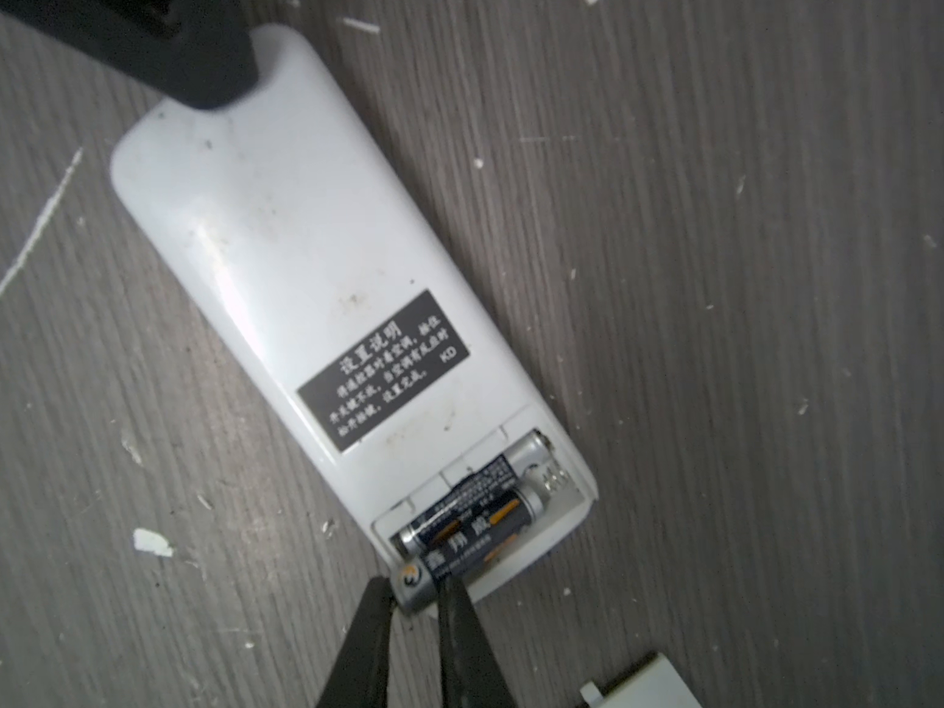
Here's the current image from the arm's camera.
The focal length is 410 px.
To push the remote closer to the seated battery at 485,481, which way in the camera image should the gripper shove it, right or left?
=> Right
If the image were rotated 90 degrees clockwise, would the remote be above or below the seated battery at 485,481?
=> Above
